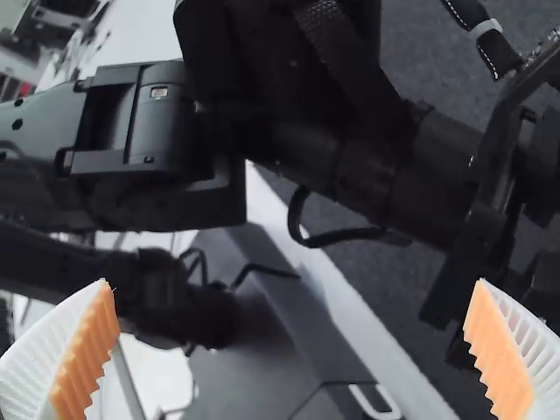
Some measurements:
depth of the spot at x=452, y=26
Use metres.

I'd estimate 0.457 metres.

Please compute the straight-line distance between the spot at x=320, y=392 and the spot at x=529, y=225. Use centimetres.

approx 21.7 centimetres

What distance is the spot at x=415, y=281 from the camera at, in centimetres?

It's roughly 41.3 centimetres from the lens.

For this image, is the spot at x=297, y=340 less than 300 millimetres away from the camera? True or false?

False

